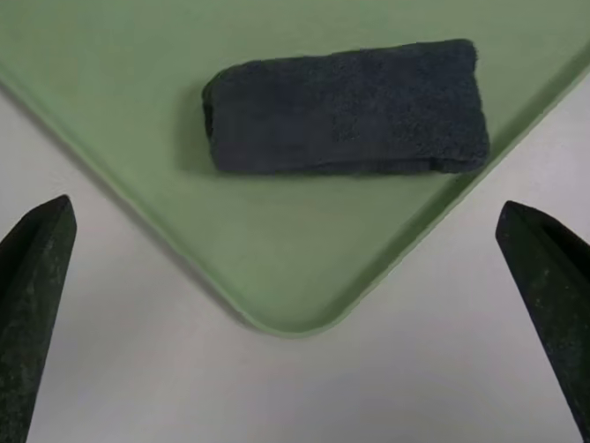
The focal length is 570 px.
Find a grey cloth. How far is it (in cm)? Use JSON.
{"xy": [374, 108], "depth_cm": 23.5}
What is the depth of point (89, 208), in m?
0.284
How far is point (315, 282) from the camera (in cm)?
28.6
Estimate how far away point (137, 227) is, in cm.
28.5
